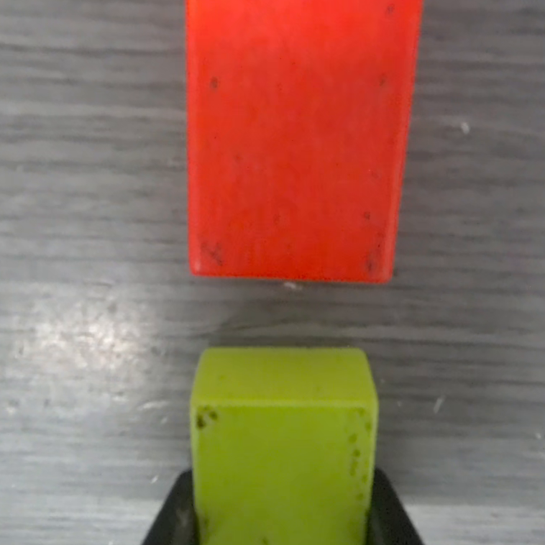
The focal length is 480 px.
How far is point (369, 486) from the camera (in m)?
0.079
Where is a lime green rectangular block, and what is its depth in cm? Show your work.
Position in the image: (286, 407)
Opposite edges: (195, 496), (369, 496)
Apparent size = 369 - 195 = 174 px
True size ≈ 2.8 cm
Distance = focal length · true size / apparent size = 480 · 2.8 / 174 = 7.7 cm
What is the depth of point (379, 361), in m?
0.088
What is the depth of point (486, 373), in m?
0.088
